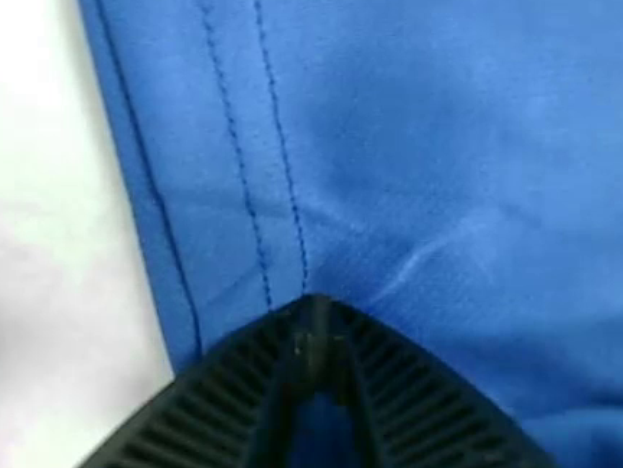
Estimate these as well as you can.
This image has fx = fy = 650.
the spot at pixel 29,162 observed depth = 11.7 cm
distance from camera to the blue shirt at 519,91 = 10.5 cm
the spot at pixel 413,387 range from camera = 9.6 cm
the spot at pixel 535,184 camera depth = 11.0 cm
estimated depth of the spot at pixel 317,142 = 11.0 cm
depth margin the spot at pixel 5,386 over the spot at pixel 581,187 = 2.2 cm
